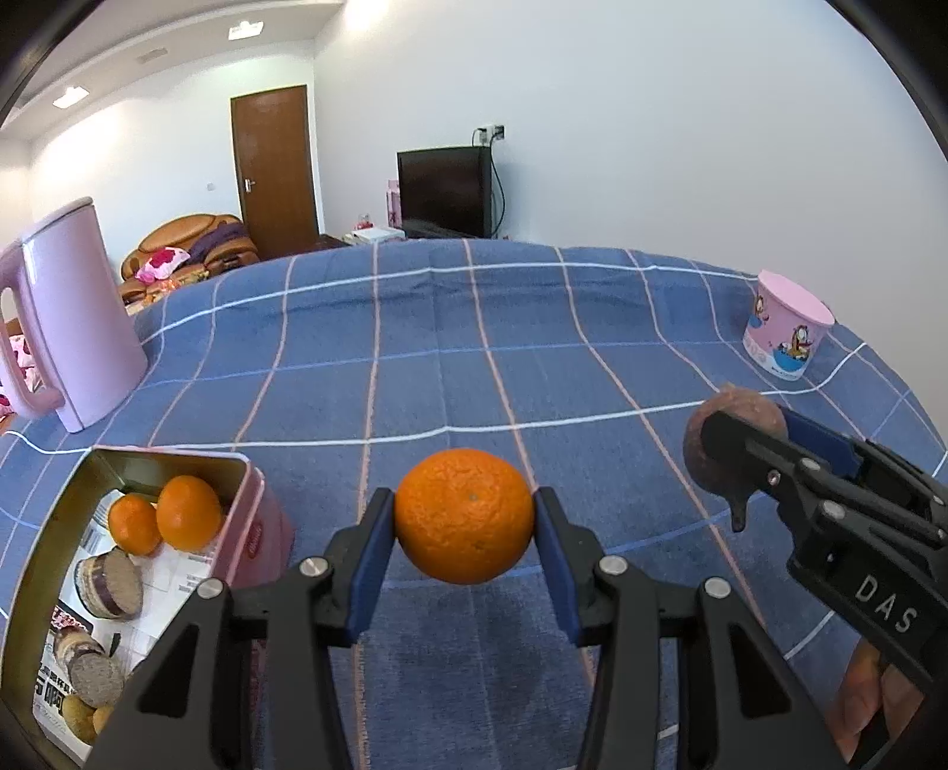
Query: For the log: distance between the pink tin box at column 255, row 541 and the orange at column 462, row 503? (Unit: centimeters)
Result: 8.8 cm
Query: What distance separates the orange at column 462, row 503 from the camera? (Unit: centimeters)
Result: 10.1 cm
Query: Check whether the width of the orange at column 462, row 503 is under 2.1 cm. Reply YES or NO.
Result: NO
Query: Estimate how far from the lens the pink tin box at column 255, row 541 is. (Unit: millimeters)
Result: 119 mm
